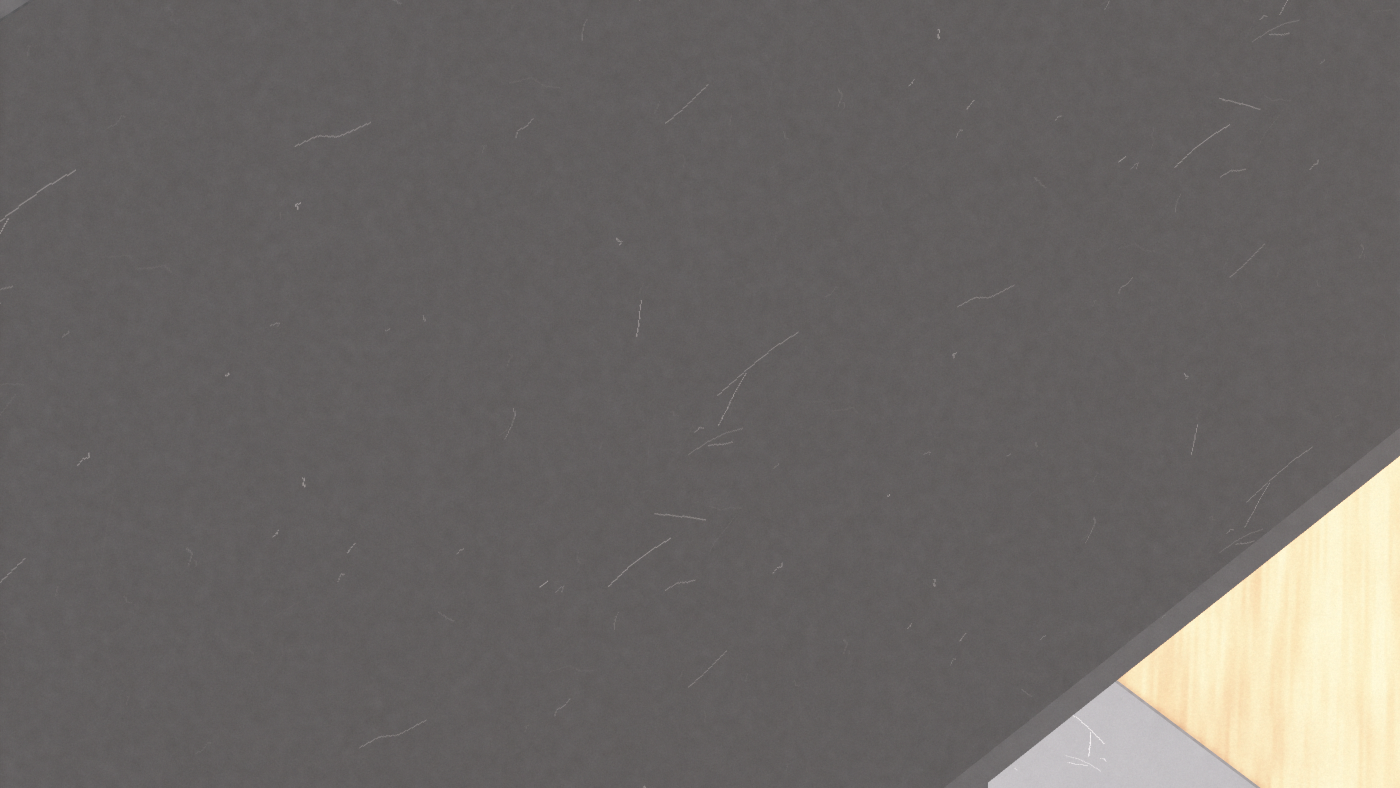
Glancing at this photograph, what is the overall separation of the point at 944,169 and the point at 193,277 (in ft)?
0.648

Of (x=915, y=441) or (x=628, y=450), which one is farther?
(x=915, y=441)

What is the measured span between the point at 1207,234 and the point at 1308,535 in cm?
24.4

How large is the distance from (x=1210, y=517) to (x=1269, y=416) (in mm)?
25

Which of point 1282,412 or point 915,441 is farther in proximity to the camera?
point 1282,412

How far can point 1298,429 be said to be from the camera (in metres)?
1.245

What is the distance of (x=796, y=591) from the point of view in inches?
44.33

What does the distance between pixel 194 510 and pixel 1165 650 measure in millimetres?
456

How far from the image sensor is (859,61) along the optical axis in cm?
103.8

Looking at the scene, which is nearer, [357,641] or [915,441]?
[357,641]

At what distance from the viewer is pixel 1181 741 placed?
52.94 inches

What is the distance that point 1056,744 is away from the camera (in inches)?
52.95

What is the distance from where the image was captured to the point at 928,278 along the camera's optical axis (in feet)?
3.600

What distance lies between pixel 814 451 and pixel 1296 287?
15.1 centimetres

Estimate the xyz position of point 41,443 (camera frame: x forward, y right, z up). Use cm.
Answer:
(92.4, -10.4, -0.8)

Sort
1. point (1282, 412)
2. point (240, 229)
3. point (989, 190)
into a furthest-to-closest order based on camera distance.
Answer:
1. point (1282, 412)
2. point (989, 190)
3. point (240, 229)

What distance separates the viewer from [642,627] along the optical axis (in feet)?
3.579

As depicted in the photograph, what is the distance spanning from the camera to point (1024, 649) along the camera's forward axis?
1.209 meters

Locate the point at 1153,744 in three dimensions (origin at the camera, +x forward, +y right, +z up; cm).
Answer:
(134.4, 10.4, -8.1)

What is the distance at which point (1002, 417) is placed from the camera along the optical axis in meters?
1.148

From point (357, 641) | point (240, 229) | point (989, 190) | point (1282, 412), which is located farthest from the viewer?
point (1282, 412)

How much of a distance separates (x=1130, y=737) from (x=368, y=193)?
43.8 centimetres

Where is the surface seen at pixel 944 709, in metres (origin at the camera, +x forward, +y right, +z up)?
(1.198, 0.050, -0.065)
